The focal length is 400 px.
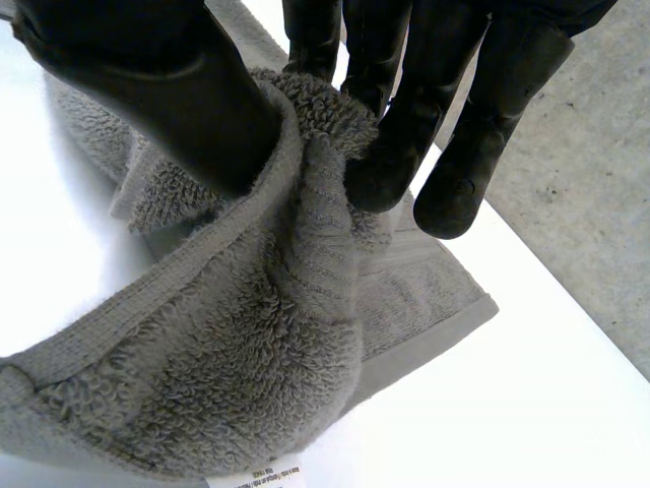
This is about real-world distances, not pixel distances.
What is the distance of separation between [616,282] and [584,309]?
56mm

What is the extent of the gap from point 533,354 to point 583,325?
16.4cm

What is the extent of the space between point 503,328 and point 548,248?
0.23 m

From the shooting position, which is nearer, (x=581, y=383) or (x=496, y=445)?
(x=496, y=445)

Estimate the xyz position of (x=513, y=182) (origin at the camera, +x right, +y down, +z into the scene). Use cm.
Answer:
(28.6, -8.7, 59.4)

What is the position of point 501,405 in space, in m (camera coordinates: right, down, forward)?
(0.158, 0.144, 0.348)

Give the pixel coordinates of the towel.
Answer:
(264,346)

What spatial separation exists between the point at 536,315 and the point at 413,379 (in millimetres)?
246

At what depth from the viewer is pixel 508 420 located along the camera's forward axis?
1.118 ft

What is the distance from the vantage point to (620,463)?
0.38 m

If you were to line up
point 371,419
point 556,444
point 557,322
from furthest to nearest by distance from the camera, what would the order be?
1. point 557,322
2. point 556,444
3. point 371,419

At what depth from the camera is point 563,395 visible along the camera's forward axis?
40.0 centimetres

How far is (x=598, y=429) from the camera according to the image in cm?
39.4

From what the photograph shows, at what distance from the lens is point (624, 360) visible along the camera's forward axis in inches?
20.70

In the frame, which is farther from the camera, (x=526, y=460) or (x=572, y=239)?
(x=572, y=239)

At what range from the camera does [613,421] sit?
0.42m

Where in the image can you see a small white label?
[254,476]

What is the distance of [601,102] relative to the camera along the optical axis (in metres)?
0.51

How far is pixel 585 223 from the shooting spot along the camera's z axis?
54.4 cm
